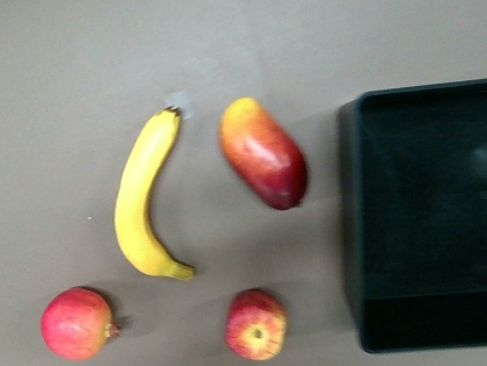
Question: Would the apple make it through a 3.5cm-wide passage? Answer yes or no.
Answer: no

Question: Checking: how far is the box from my camera right now, in centimeters? Number only.
Answer: 48.4

Question: What's the depth to the apple, in centimeters? Number only.
Answer: 47.2

Question: What's the depth of the banana in this frame, in centimeters? Number only.
Answer: 46.9

